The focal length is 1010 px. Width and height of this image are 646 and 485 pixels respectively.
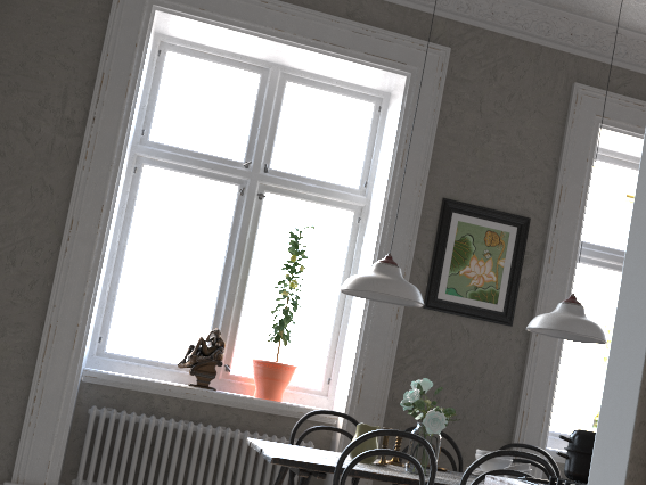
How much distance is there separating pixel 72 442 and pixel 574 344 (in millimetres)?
5847

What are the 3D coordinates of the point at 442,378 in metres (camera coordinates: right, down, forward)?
(0.65, 0.74, 5.41)

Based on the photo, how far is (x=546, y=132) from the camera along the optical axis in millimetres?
5668

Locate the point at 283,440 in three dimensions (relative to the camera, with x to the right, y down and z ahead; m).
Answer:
(-0.21, 1.05, 5.35)

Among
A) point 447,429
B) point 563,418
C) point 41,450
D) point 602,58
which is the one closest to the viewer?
point 41,450

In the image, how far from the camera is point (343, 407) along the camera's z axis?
536cm

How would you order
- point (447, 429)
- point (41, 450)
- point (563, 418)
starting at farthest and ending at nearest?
point (563, 418)
point (447, 429)
point (41, 450)

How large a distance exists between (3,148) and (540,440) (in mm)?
3163

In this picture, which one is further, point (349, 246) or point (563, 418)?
point (563, 418)

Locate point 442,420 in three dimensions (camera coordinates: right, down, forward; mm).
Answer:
(499, 745, 4158)

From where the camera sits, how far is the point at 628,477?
199 centimetres

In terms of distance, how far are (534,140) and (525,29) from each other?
63cm

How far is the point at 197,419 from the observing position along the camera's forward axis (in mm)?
5383

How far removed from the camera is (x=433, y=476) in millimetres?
3806

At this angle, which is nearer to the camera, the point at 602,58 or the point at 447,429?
the point at 447,429

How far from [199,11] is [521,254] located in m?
2.13

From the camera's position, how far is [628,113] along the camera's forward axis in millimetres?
5738

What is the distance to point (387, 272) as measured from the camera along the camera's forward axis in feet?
14.4

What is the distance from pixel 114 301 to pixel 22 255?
61cm

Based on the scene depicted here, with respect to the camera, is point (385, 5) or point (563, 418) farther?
point (563, 418)

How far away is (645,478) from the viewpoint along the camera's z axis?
6.52ft

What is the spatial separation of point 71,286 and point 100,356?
563 millimetres

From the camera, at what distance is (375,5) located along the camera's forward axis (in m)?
5.57
